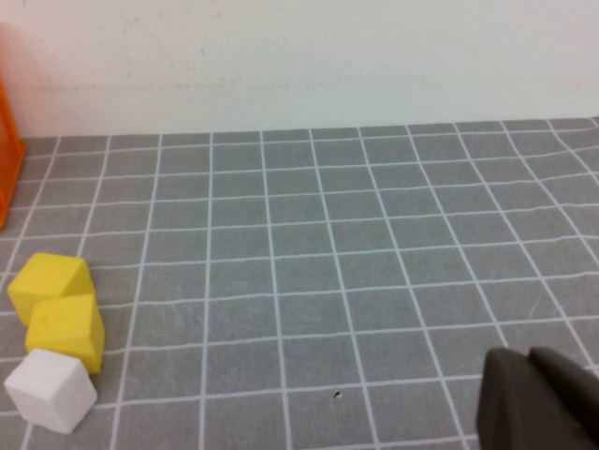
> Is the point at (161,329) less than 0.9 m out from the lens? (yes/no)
yes
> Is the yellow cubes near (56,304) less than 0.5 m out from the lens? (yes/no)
yes
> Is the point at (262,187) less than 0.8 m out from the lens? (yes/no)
yes
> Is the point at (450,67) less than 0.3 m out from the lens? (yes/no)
no
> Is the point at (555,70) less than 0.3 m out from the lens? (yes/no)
no
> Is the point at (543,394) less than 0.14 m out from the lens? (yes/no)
yes
